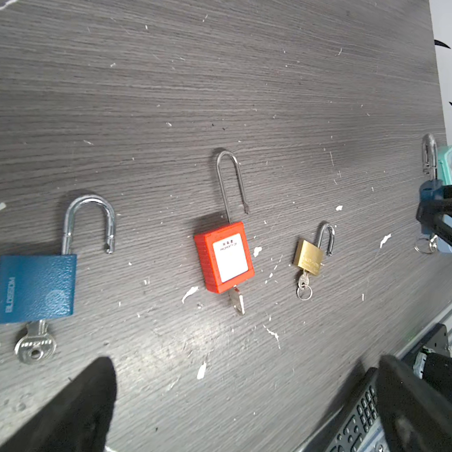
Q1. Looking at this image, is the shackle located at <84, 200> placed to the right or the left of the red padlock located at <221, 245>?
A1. Left

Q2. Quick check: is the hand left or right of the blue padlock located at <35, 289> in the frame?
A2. Right

